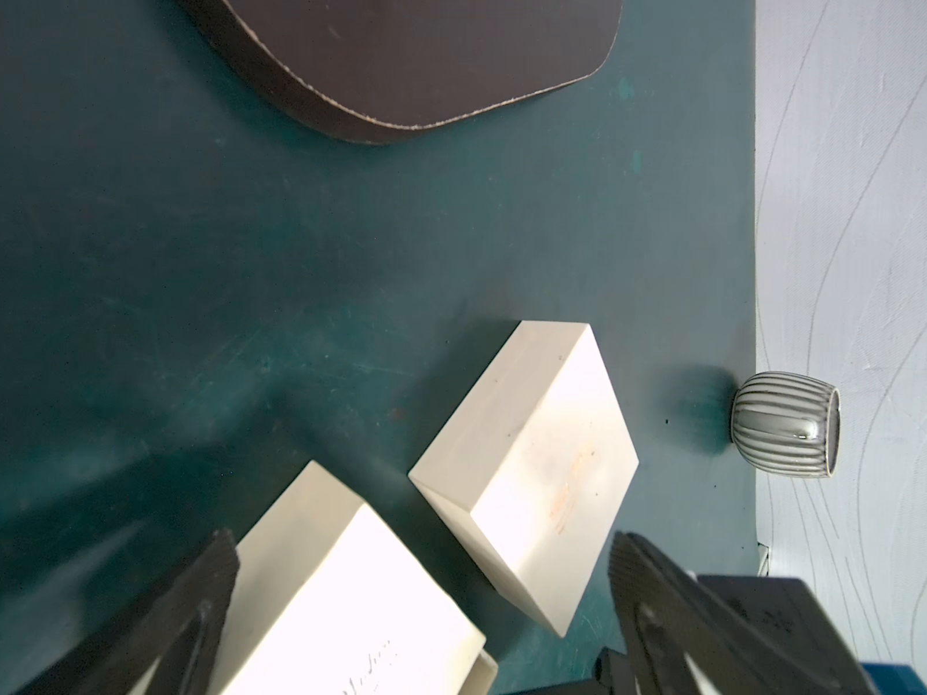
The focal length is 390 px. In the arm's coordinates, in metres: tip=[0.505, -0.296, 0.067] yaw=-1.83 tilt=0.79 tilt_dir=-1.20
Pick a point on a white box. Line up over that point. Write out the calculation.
White box: at (535, 476)
Where the gripper would land: (391, 531)
Error right in the image ≈ 0.063 m
Error up in the image ≈ -0.001 m
Image right, in the arm's axes = (cos(yaw), sin(yaw)) = (cos(-1.83), sin(-1.83)) = (-0.256, -0.967)
Image up, in the arm's axes = (-sin(yaw), cos(yaw)) = (0.967, -0.256)
Move = error right * image right + error up * image up = 0.063 * (-0.256, -0.967) + (-0.001) * (0.967, -0.256) = (-0.017, -0.061) m
Target = tip + move = (0.505, -0.296) + (-0.017, -0.061) = (0.488, -0.357) m
Length of the move = sqrt((-0.017)^2 + (-0.061)^2) = 0.063 m
Already lined up (within 0.02 m)? 0.063 >= 0.02, so no
